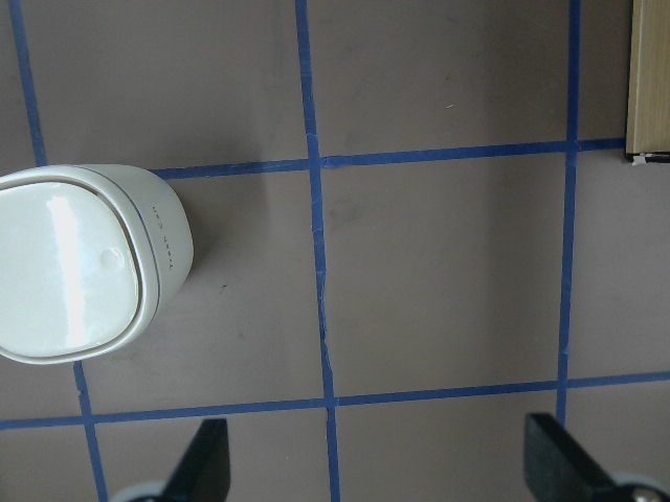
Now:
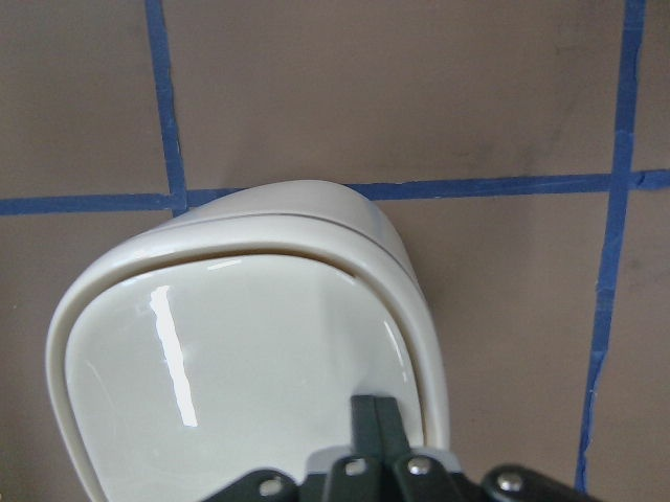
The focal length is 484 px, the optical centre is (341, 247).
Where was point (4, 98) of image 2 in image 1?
out of view
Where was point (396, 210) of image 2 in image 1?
[182, 186]
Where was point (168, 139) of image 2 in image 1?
[36, 144]
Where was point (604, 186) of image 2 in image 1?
[305, 166]
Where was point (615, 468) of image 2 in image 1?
[346, 351]
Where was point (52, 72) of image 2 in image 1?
out of view
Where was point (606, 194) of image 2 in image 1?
[308, 171]
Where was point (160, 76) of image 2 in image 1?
[30, 106]
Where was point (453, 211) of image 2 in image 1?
[218, 184]
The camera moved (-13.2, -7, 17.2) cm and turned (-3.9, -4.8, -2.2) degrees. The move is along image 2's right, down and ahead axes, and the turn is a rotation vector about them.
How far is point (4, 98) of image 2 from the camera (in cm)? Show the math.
Match in image 1: out of view, so can't triangulate
Depth: about 26.2 cm
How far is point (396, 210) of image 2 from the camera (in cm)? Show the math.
Match in image 1: (182, 186)
Lens distortion: small
Corrected for the turn = (182, 186) rotated by (3.9, 4.8, 2.2) degrees = (227, 149)
Shift in x = 227 - 396 = -169 px
Pixels from centre = 227 - 341 = -114 px
Depth = (focal length * move right - pixels from centre * move ahead) / shift = (484 * (-13.2) - (-114) * 17.2) / (-169) = (-6388.8 - (-1960.8)) / (-169) = -4428 / (-169) = 26.2 cm
